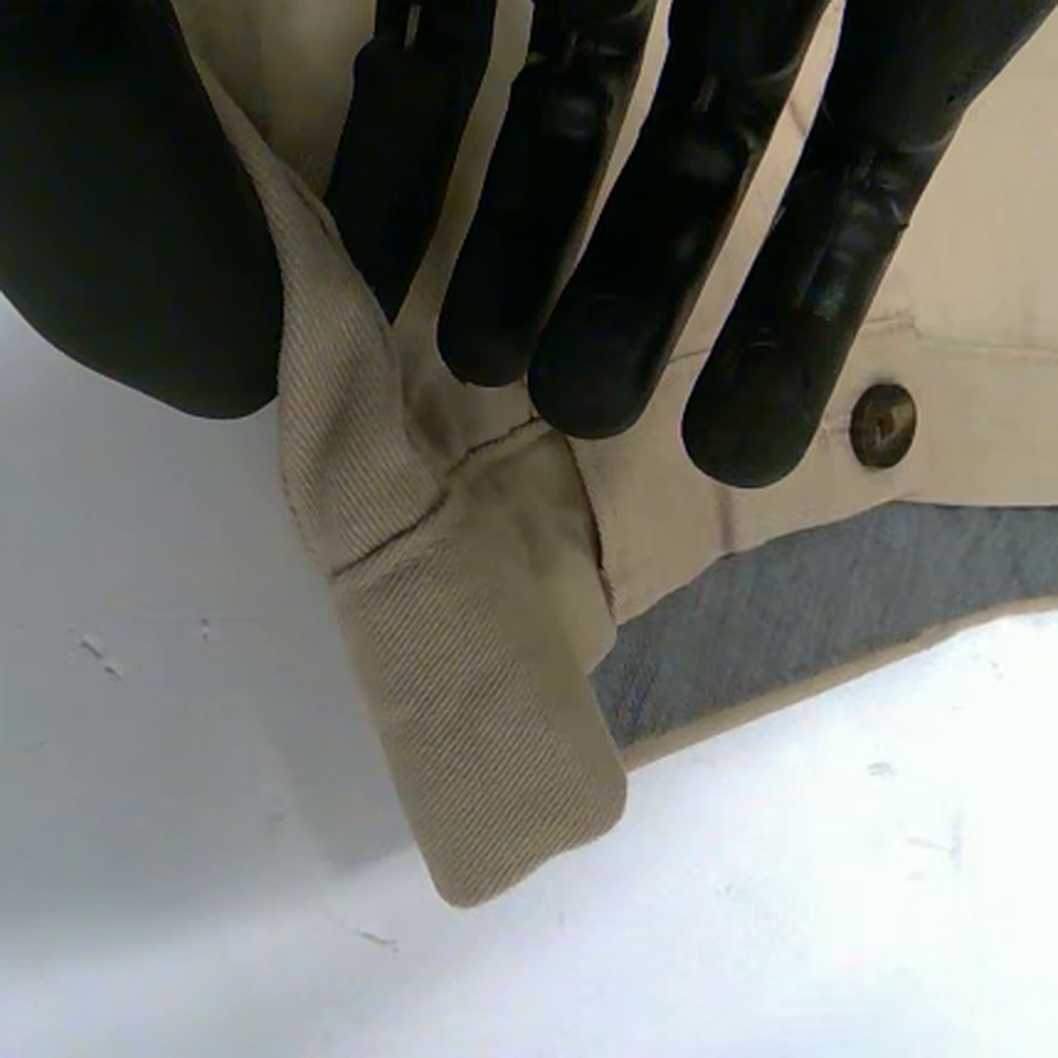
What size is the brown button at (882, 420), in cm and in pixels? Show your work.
Physical size ≈ 1.9 cm
Endpoints: (882, 383), (882, 467)
Size in pixels = 467 - 383 = 84 px
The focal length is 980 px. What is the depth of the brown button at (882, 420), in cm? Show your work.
Distance = focal length · physical size / size in pixels = 980 · 1.9 / 84 = 22.2 cm
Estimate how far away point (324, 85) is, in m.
0.159
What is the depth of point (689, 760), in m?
0.188
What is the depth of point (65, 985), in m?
0.137
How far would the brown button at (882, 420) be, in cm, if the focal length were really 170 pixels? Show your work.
Distance = focal length · physical size / size in pixels = 170 · 1.9 / 84 = 3.8 cm
